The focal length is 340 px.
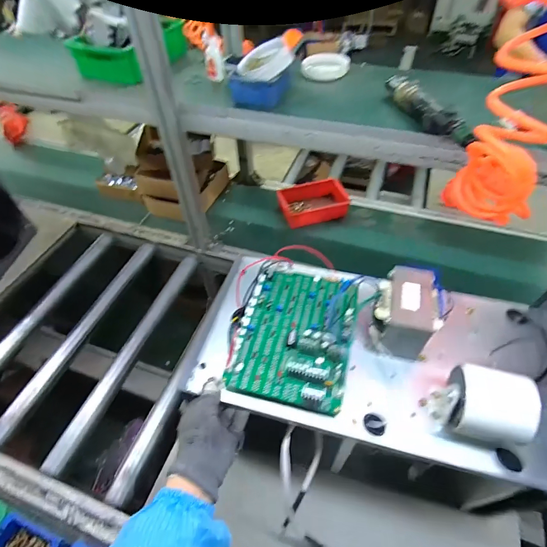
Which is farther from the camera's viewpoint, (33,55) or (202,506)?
(33,55)

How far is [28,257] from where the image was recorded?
0.965 metres

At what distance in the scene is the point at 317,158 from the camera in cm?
149.2

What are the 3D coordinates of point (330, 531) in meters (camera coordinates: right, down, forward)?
(0.100, 0.451, 0.603)

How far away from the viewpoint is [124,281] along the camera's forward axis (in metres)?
0.917

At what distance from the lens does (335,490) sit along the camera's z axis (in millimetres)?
634

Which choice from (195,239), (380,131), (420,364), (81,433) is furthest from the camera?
(195,239)

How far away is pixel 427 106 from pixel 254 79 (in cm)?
31.5

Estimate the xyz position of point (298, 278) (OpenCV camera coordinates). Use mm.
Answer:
(41, 9, 566)

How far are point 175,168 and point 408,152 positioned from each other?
489 mm

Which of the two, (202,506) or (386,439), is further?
(386,439)

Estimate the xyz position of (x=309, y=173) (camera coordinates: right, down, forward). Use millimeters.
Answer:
(150, -425, 1458)

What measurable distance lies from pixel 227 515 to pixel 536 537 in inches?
22.31

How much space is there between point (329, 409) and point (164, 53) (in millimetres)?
655

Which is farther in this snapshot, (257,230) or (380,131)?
(257,230)

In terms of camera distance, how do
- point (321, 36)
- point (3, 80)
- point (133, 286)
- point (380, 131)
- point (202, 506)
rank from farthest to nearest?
point (321, 36) > point (3, 80) > point (133, 286) > point (380, 131) > point (202, 506)

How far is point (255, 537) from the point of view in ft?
1.945

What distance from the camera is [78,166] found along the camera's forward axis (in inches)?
59.58

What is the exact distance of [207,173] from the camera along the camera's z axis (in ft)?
3.537

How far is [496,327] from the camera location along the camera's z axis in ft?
1.720

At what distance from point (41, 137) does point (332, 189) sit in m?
1.238

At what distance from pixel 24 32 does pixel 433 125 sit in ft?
5.486

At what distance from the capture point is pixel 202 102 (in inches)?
28.91
